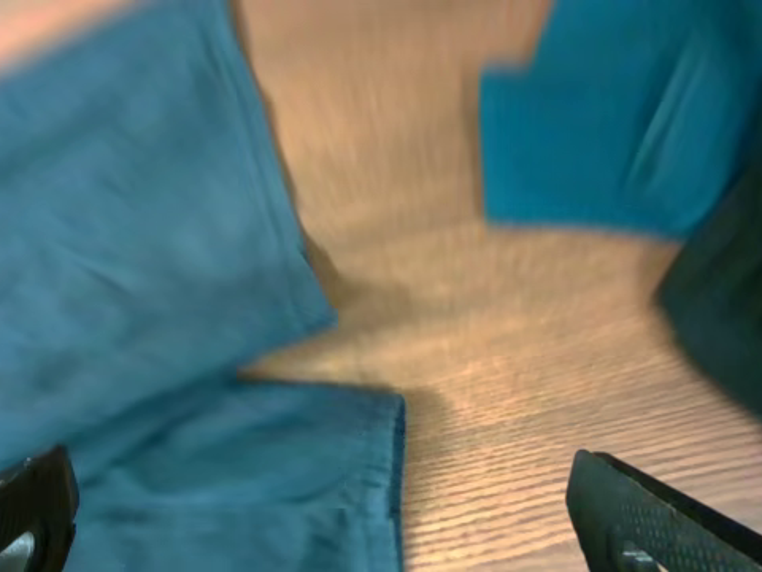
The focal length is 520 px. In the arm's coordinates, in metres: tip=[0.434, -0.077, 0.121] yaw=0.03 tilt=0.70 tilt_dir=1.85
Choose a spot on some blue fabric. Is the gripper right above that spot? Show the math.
Blue fabric: at (72, 270)
Spot straight below the gripper: (391, 443)
Gap right in the image ~ -0.175 m
Gap up in the image ~ 0.086 m
Image right, in the arm's axes = (cos(yaw), sin(yaw)) = (cos(0.03), sin(0.03)) = (1.000, 0.030)
Image up, in the arm's axes = (-sin(yaw), cos(yaw)) = (-0.030, 1.000)
Move = gap right * image right + gap up * image up = -0.175 * (1.000, 0.030) + 0.086 * (-0.030, 1.000) = (-0.178, 0.081) m
Goal = tip + move = (0.434, -0.077) + (-0.178, 0.081) = (0.256, 0.004) m
Length of the move = sqrt((-0.178)**2 + 0.081**2) = 0.196 m
Lined up (within 0.02 m)? 0.196 >= 0.02, so no
